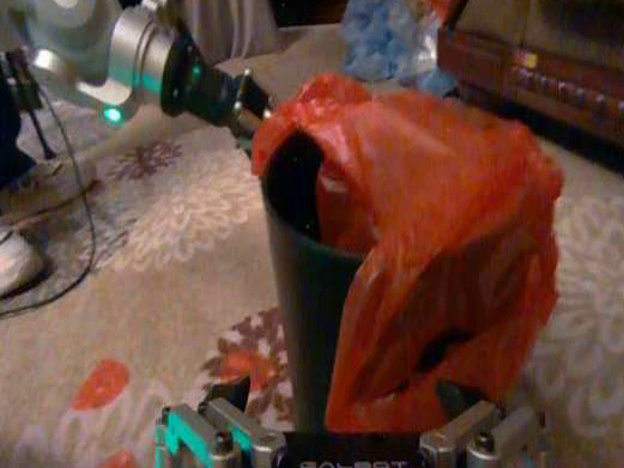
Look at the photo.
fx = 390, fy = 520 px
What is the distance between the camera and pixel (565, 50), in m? Roughly 0.740 m from the viewpoint.
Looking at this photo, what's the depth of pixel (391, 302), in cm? It's roughly 22.1 cm from the lens.
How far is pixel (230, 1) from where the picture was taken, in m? Estimated at 1.793 m.
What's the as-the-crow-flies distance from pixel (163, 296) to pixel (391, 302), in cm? Straight line: 54.4 cm.
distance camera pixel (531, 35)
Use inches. Maybe 31.5 in.
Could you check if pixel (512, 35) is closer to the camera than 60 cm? no
